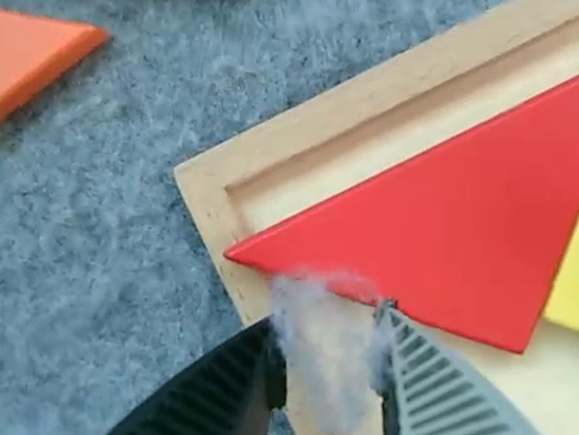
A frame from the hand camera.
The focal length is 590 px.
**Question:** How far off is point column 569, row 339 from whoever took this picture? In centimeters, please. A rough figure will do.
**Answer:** 13

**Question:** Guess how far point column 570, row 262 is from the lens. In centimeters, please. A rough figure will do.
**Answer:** 12

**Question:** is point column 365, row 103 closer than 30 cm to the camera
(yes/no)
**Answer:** Yes

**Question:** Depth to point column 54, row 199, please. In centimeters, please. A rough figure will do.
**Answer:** 14

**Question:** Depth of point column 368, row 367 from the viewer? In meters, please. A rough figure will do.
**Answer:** 0.11

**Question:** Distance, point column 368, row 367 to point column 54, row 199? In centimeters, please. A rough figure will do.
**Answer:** 8

